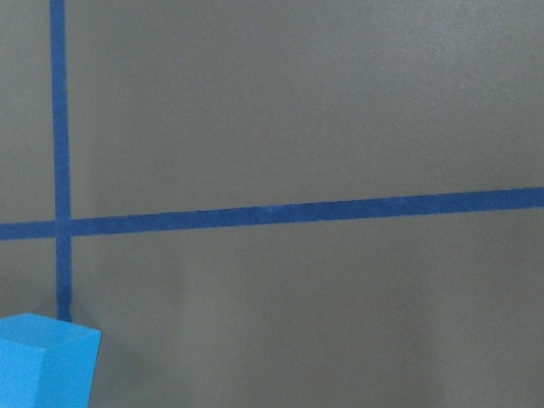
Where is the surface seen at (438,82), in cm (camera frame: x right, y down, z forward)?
(8.6, -6.3, 24.3)

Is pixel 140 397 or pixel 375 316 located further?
pixel 140 397

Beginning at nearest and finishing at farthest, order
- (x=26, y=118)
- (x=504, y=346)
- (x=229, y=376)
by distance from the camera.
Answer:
(x=504, y=346) < (x=229, y=376) < (x=26, y=118)

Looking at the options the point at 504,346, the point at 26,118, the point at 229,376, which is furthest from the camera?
the point at 26,118

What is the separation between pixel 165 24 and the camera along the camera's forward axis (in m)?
0.275

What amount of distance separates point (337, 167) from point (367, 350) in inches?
3.77

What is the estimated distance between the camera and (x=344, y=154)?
0.250m

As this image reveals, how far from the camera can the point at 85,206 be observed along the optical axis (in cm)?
27.6

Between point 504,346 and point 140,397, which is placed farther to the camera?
point 140,397

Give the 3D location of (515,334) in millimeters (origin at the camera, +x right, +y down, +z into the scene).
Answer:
(119, 63, 228)

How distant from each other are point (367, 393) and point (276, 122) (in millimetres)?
150

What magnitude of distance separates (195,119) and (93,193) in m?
0.074

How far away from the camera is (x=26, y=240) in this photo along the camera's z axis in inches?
11.11

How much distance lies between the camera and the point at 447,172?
240 mm

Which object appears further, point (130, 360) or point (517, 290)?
point (130, 360)

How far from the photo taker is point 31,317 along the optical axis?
266mm

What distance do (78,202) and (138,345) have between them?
9.0 cm

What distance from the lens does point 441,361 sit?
234mm

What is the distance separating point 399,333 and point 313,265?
55 mm

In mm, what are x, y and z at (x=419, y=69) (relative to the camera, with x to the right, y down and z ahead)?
(77, -70, 246)

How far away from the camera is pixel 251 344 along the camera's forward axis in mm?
252

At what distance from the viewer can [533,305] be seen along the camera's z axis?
22.8 centimetres

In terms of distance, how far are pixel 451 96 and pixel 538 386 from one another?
0.487ft
